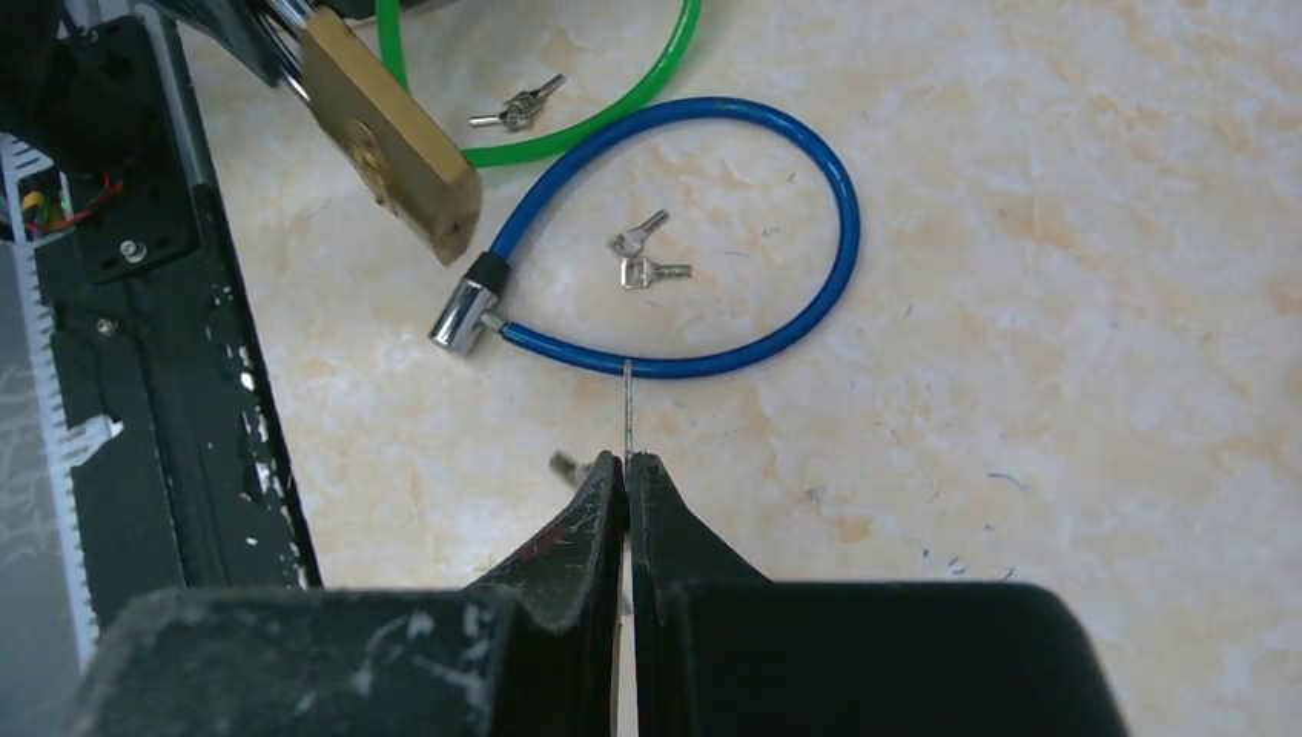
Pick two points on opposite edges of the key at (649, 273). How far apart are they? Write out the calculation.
Actual size ≈ 4.0 cm
Opposite edges: (621, 273), (690, 273)
Size in the image = 690 − 621 = 69 px
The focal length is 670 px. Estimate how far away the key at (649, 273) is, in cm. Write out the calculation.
Depth = focal length × actual size / size in the image = 670 × 4.0 / 69 = 38.8 cm
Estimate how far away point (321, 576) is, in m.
0.364
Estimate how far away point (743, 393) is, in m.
0.369
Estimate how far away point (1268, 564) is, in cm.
32.6
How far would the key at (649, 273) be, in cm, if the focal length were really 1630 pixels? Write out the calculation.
Depth = focal length × actual size / size in the image = 1630 × 4.0 / 69 = 94.5 cm
